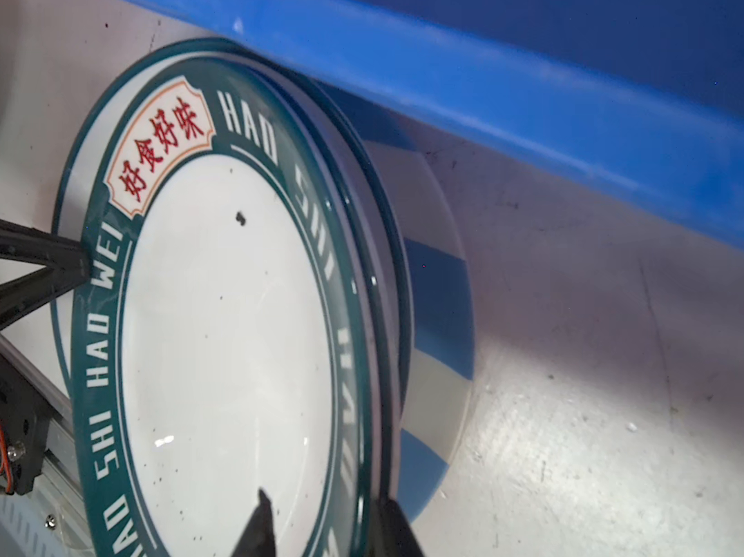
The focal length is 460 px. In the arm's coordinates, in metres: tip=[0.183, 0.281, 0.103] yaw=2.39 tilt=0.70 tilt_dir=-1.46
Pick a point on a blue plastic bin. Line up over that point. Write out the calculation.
Blue plastic bin: at (717, 30)
Where the gripper would land: (328, 518)
Error right in the picture ≈ 0.072 m
Error up in the picture ≈ 0.106 m
Picture right, in the arm's axes = (cos(yaw), sin(yaw)) = (cos(2.39), sin(2.39)) = (-0.731, 0.683)
Picture up, in the arm's axes = (-sin(yaw), cos(yaw)) = (-0.683, -0.731)
Move = error right * picture right + error up * picture up = 0.072 * (-0.731, 0.683) + 0.106 * (-0.683, -0.731) = (-0.125, -0.028) m
New position = tip + move = (0.183, 0.281) + (-0.125, -0.028) = (0.058, 0.253) m
Length of the move = sqrt((-0.125)^2 + (-0.028)^2) = 0.128 m
Already lined up (within 0.02 m)? 0.128 >= 0.02, so no
